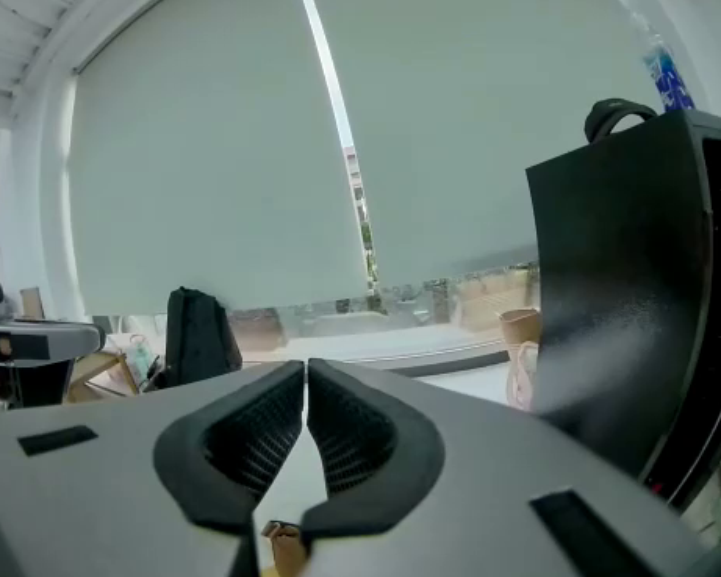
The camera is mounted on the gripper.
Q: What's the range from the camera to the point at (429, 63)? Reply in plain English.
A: 21.6 in, roughly.
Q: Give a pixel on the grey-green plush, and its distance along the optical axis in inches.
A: This photo doesn't show any grey-green plush.
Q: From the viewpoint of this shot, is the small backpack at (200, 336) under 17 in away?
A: Nope
